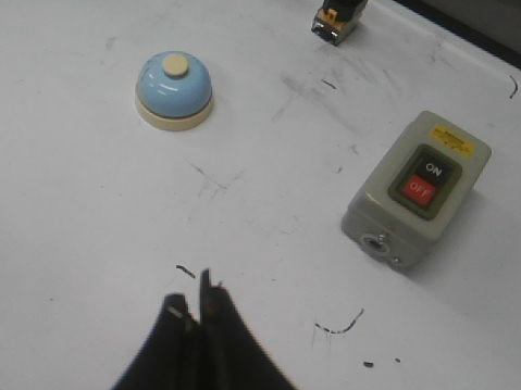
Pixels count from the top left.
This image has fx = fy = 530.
How long is the grey switch box near (398, 216), as best you can tell?
A: 11 cm
B: 4 cm
C: 2 cm
D: 6 cm
A
what is distance of the grey switch box near (398, 216) to the camera
A: 34 cm
B: 59 cm
C: 19 cm
A
